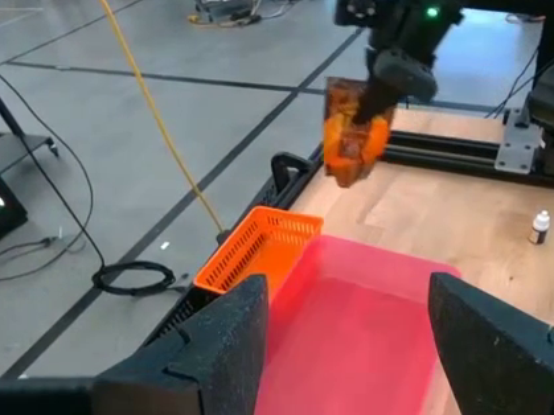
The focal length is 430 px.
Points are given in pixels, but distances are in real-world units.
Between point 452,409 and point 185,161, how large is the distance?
2.229 meters

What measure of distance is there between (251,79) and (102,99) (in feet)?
3.876

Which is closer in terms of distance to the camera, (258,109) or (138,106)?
(258,109)

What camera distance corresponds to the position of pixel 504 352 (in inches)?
2.72

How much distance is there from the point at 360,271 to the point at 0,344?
5.659 feet

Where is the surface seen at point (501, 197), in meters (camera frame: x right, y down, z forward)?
(0.331, -0.015, 0.608)

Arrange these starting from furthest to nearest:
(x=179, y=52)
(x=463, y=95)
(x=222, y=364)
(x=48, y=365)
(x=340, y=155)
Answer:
(x=179, y=52)
(x=463, y=95)
(x=48, y=365)
(x=340, y=155)
(x=222, y=364)

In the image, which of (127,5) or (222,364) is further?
(127,5)

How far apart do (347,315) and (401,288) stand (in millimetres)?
73

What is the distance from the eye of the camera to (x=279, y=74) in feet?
10.349

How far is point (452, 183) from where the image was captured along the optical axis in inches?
25.67

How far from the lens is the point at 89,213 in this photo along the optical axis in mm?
2261

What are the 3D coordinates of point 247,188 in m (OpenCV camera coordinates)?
(-0.142, -0.096, 2.163)

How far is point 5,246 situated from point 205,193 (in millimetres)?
1015

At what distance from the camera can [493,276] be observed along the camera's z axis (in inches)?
20.00

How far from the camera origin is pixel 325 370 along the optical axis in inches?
18.28

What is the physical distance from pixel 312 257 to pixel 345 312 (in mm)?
79

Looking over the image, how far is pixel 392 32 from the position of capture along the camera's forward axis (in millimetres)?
394

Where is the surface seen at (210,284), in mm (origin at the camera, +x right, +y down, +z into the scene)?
(-82, 97, 542)

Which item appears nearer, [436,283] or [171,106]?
[436,283]

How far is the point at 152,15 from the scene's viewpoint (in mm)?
4962

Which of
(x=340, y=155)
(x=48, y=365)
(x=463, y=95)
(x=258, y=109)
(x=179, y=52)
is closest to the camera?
(x=340, y=155)

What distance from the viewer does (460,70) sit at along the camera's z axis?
270.8 centimetres
